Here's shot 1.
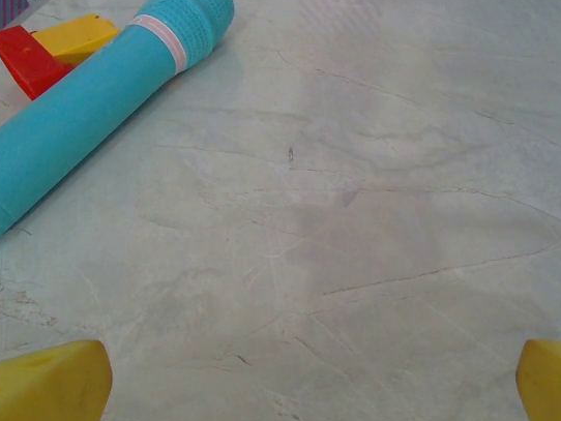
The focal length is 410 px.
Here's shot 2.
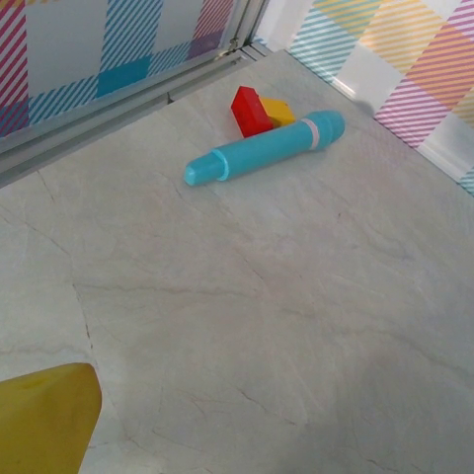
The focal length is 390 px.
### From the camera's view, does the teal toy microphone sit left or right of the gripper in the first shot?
Left

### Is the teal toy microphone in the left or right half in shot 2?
Right

